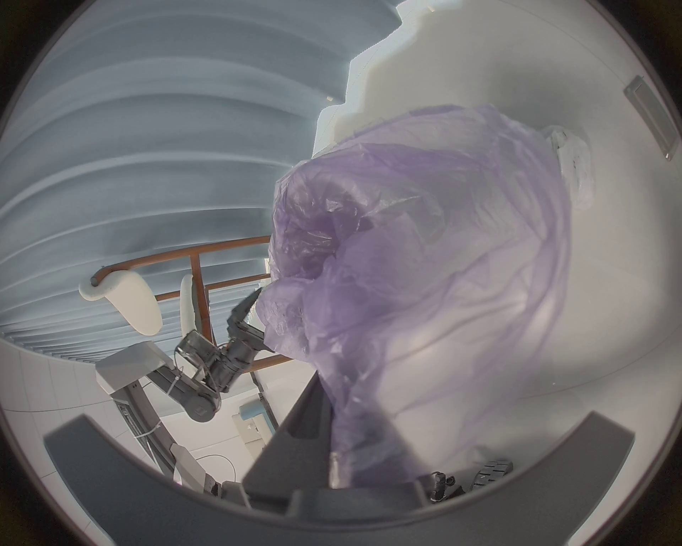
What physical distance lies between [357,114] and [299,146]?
194mm

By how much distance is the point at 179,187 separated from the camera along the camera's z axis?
401 millimetres

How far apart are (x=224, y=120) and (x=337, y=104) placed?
0.976 ft

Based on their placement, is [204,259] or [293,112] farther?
[204,259]

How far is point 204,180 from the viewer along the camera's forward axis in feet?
1.44

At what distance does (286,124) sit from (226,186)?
0.876 feet

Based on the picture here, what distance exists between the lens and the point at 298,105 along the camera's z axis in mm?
389

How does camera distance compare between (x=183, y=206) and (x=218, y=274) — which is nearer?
(x=183, y=206)

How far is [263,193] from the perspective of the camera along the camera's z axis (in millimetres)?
577

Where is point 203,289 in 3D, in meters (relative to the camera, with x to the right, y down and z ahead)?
(-0.458, 0.055, 0.525)

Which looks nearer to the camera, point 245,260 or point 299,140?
point 299,140

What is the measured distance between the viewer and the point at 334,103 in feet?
1.31

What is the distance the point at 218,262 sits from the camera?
815 millimetres

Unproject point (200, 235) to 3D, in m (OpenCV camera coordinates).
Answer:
(-0.528, -0.141, 0.582)

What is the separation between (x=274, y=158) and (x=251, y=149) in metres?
0.07

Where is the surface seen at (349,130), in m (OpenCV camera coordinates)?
(0.023, -0.357, 0.389)

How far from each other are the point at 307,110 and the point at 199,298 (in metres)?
0.67

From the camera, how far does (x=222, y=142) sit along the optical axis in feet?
1.11

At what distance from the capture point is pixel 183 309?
391 mm

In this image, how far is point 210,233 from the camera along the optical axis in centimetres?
60.3

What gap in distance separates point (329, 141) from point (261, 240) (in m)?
0.39
